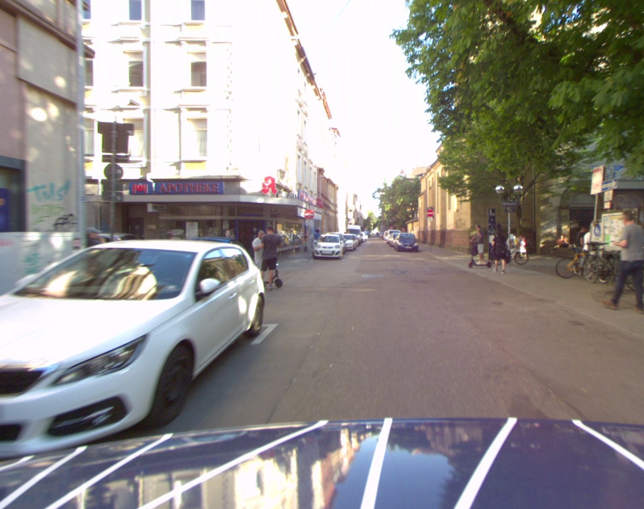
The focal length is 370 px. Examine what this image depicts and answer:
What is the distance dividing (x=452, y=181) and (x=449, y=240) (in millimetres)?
12427

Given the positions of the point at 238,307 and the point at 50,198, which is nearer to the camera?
the point at 238,307

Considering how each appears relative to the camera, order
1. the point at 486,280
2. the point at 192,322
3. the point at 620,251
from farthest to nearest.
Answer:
the point at 486,280 > the point at 620,251 > the point at 192,322

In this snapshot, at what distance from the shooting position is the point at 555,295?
8.44 m

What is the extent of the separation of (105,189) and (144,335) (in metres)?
7.46

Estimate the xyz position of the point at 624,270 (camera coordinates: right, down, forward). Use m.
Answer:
(5.38, 0.30, 5.65)

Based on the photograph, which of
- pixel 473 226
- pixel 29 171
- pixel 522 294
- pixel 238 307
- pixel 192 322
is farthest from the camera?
pixel 473 226

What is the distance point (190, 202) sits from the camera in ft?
60.5

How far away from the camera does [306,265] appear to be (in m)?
19.3

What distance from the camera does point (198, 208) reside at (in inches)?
862

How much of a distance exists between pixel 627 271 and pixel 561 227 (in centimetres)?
1815

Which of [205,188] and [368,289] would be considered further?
[205,188]

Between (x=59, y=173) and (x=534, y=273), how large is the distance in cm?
1436

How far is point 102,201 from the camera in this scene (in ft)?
31.4

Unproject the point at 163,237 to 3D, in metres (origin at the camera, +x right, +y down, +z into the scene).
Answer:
(-7.75, -0.89, 20.54)

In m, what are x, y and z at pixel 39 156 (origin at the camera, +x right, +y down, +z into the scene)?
(-4.65, -1.69, 7.16)

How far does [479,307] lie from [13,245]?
8.09m

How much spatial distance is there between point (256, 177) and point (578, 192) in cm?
1745

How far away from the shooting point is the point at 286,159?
78.1ft

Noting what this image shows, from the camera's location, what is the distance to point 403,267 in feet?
54.8

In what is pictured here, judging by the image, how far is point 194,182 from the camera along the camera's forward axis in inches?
787

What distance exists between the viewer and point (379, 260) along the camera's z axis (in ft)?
67.6

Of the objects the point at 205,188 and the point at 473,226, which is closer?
the point at 205,188
